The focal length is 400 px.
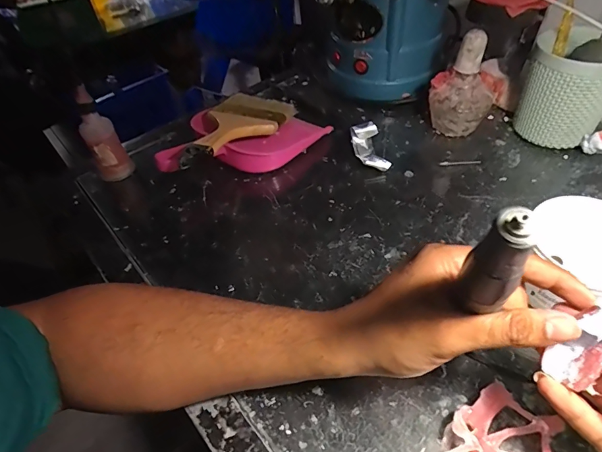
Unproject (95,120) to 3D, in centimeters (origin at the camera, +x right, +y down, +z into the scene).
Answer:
(-23.1, -11.8, 44.3)

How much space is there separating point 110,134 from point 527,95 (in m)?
0.49

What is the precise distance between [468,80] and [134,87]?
626 mm

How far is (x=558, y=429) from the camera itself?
0.865 ft

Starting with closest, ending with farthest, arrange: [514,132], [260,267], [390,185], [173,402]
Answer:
[173,402] < [260,267] < [390,185] < [514,132]

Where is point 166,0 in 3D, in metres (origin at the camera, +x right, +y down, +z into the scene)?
(-0.310, -0.521, 0.913)

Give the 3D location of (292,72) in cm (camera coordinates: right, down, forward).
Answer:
(-1.4, -25.3, 64.9)

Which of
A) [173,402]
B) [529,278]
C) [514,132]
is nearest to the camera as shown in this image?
[529,278]

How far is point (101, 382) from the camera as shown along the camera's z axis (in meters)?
0.27

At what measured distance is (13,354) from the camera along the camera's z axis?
0.25 m

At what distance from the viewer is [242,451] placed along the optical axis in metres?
0.28

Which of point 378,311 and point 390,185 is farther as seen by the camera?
point 390,185

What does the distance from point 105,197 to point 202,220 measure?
136mm

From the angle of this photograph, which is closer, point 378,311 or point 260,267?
point 378,311

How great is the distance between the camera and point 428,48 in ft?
1.75

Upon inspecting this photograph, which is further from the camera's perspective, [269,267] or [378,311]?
[269,267]

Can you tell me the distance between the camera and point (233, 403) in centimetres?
30.3

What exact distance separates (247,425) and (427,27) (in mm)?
504

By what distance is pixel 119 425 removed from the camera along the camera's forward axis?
3.518 ft

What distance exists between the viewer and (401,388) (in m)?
0.30

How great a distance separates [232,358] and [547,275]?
200 mm

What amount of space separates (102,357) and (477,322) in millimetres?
237

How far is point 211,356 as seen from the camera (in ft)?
0.86
